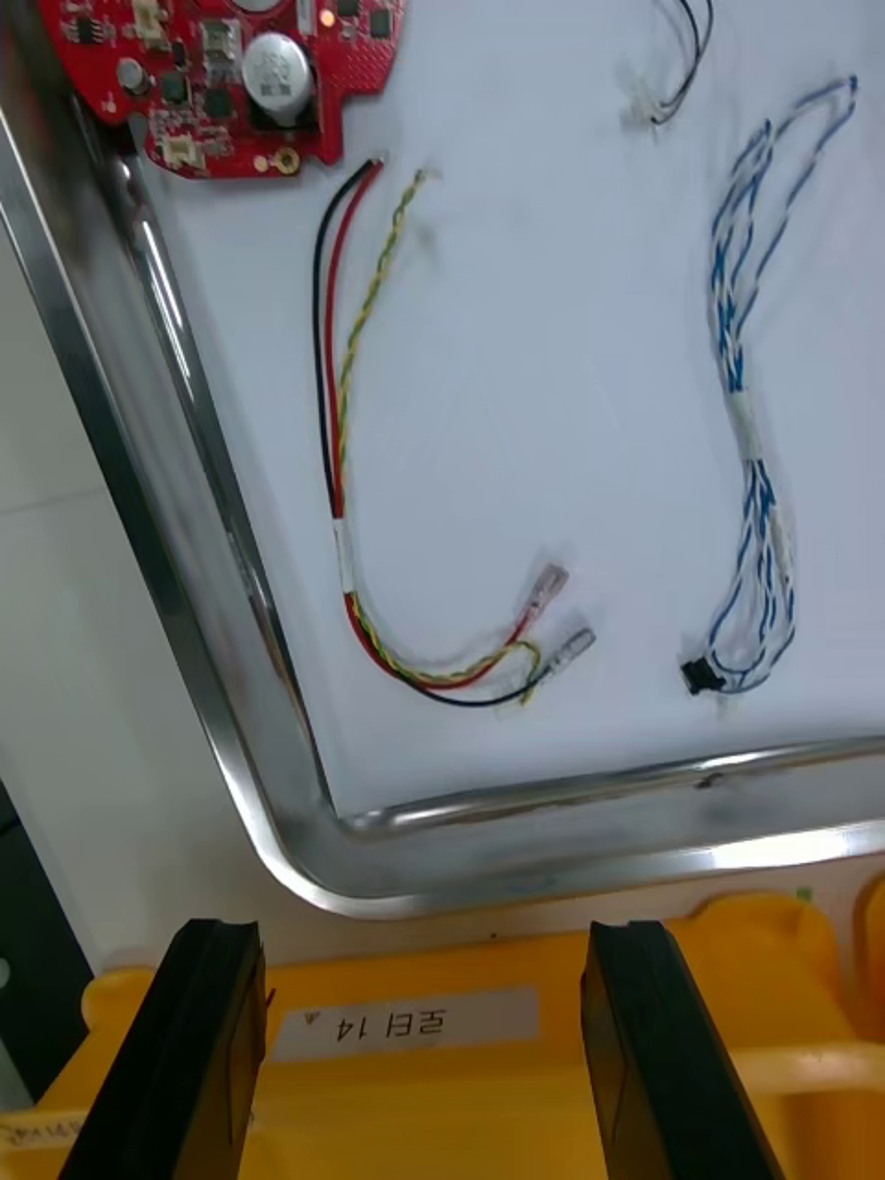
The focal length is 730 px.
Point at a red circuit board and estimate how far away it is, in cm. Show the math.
Pixel: (192, 93)
Opposite edges: (76, 89), (380, 89)
Apparent size = 380 - 76 = 304 px
Real size ≈ 7.7 cm
Distance = focal length * real size / apparent size = 730 * 7.7 / 304 = 18.5 cm
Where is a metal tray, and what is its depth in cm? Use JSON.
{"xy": [82, 218], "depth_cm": 18.8}
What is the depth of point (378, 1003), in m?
0.257
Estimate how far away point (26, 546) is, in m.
0.244
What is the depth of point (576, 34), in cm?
17.8
